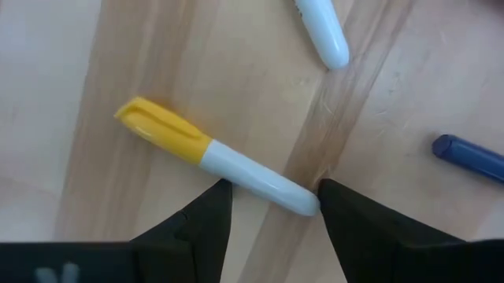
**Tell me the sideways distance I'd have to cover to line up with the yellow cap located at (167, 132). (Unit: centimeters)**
Approximately 3.9cm to the left.

